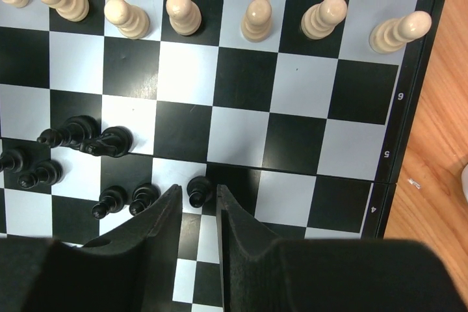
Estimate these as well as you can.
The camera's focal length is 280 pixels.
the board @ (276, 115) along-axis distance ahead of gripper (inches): 1.3
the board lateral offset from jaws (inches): right: 1.7
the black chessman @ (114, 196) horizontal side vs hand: left
